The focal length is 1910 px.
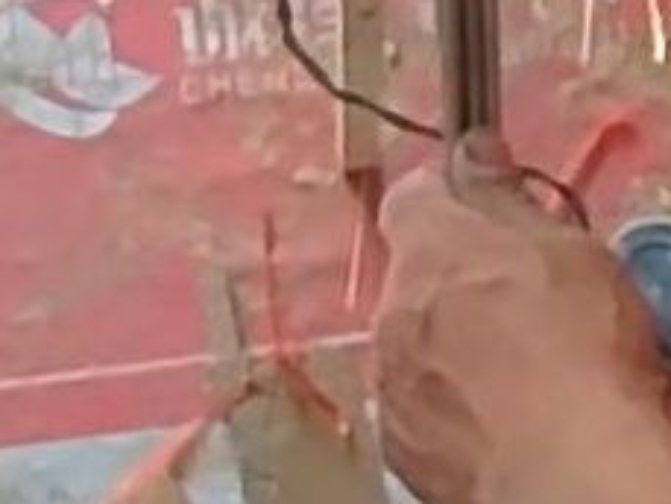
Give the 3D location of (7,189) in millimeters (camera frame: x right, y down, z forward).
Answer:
(-247, -48, 1438)

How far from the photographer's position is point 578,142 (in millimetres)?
1450

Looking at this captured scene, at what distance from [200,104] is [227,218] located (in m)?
0.09

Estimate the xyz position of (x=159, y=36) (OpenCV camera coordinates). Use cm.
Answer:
(-13.6, -16.6, 146.9)

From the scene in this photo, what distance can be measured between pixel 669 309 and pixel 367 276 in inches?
8.81

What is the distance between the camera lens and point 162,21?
147.0 centimetres

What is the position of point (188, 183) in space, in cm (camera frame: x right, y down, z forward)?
(-11.1, -5.2, 145.0)

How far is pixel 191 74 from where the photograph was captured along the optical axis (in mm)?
1467

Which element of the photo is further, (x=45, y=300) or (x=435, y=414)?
(x=45, y=300)

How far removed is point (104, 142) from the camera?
1.45m

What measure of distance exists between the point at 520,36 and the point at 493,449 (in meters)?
1.00

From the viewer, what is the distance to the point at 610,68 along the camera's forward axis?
4.832ft

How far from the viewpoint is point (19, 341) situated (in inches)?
55.84

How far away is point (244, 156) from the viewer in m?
1.46

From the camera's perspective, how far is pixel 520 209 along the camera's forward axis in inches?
22.16

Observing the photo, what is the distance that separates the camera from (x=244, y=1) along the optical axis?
58.29 inches

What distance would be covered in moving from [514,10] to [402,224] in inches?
37.08

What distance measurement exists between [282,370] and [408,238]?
2.860 ft

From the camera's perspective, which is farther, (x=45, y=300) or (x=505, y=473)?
(x=45, y=300)

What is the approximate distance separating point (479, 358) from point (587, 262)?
4.5 centimetres
